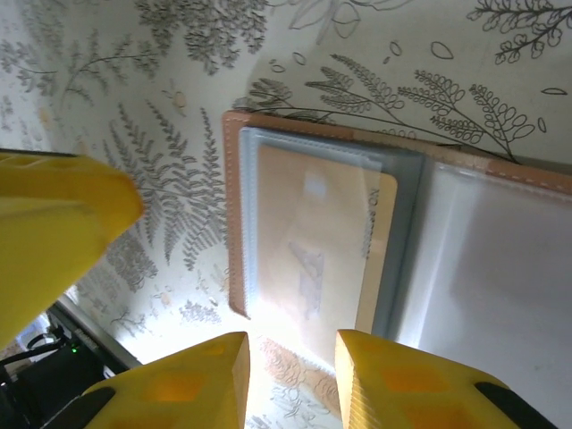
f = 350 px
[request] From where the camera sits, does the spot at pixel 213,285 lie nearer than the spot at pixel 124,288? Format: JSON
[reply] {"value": true}
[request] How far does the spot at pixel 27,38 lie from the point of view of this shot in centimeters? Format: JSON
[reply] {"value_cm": 24.5}
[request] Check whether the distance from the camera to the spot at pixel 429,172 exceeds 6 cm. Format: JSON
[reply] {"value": true}
